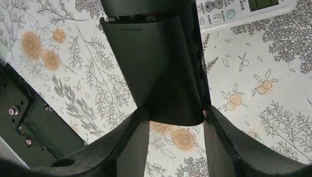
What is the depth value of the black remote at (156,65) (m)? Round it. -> Roughly 0.12 m.
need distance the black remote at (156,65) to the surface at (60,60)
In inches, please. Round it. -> Roughly 12 in.
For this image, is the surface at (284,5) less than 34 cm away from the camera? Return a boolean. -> True
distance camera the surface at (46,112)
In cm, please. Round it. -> Roughly 42 cm.
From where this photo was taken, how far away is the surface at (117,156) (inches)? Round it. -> Roughly 3 in.
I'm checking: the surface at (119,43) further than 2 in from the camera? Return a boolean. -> True
